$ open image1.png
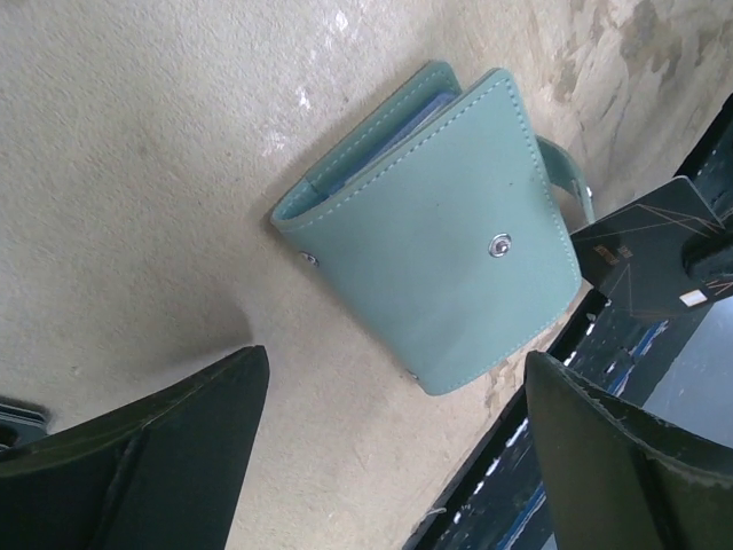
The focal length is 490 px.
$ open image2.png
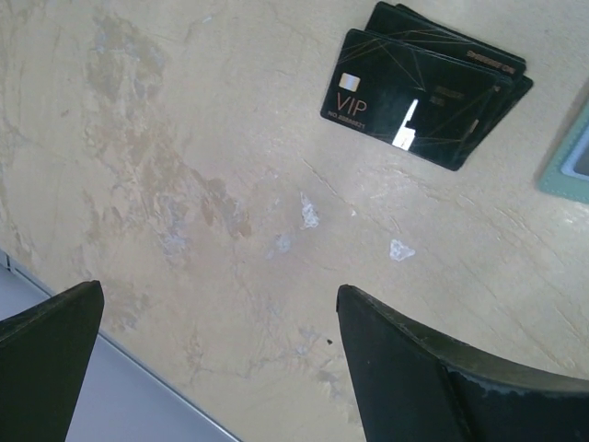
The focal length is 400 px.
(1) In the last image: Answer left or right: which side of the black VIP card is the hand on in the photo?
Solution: left
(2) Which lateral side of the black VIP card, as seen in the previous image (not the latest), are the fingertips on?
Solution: left
